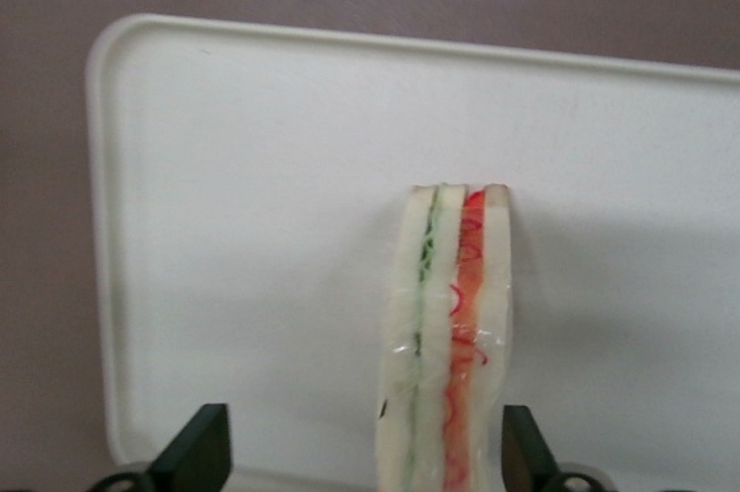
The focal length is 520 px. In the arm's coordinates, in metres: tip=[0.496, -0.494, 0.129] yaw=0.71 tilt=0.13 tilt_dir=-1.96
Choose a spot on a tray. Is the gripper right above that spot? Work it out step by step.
Tray: at (242, 188)
Where the gripper would land: (390, 359)
Gap right in the picture ≈ -0.087 m
Gap up in the picture ≈ 0.059 m
Picture right, in the arm's axes = (cos(yaw), sin(yaw)) = (cos(0.71), sin(0.71)) = (0.758, 0.652)
Picture up, in the arm's axes = (-sin(yaw), cos(yaw)) = (-0.652, 0.758)
Move = gap right * picture right + gap up * picture up = -0.087 * (0.758, 0.652) + 0.059 * (-0.652, 0.758) = (-0.104, -0.012) m
New position = tip + move = (0.496, -0.494) + (-0.104, -0.012) = (0.392, -0.506) m
Distance to move = sqrt((-0.104)^2 + (-0.012)^2) = 0.105 m
Lined up (within 0.02 m)? 0.105 >= 0.02, so no
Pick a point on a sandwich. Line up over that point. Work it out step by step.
Sandwich: at (447, 364)
Where the gripper would land: (390, 359)
Gap right in the picture ≈ 0.022 m
Gap up in the picture ≈ 0.000 m
Picture right, in the arm's axes = (cos(yaw), sin(yaw)) = (cos(0.71), sin(0.71)) = (0.758, 0.652)
Picture up, in the arm's axes = (-sin(yaw), cos(yaw)) = (-0.652, 0.758)
Move = gap right * picture right + gap up * picture up = 0.022 * (0.758, 0.652) + 0.000 * (-0.652, 0.758) = (0.017, 0.014) m
New position = tip + move = (0.496, -0.494) + (0.017, 0.014) = (0.513, -0.480) m
Distance to move = sqrt(0.017^2 + 0.014^2) = 0.022 m
Already lined up (within 0.02 m)? 0.022 >= 0.02, so no
